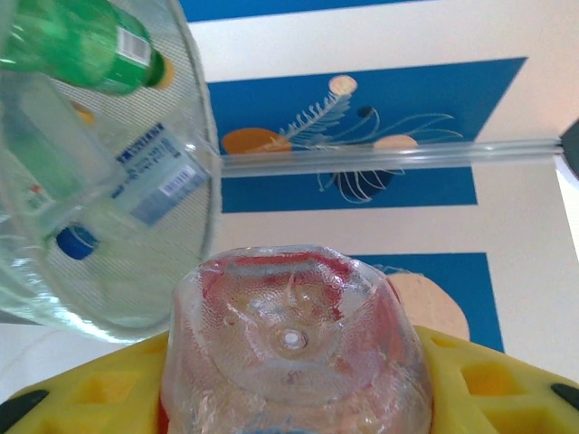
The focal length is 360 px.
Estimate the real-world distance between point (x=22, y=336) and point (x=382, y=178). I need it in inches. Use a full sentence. distance from point (x=22, y=336) to point (x=382, y=178) is roughly 28.9 inches
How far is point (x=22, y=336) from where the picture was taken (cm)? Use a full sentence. In camera coordinates, point (x=22, y=336) has a depth of 45.3 centimetres.
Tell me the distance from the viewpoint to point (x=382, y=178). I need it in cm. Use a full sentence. The camera is separated from point (x=382, y=178) by 85.1 centimetres.
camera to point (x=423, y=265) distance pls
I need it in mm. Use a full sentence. In camera coordinates, point (x=423, y=265) has a depth of 775 millimetres.
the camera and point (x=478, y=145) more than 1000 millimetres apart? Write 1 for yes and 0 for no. 0
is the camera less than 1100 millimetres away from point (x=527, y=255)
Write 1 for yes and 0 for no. 1
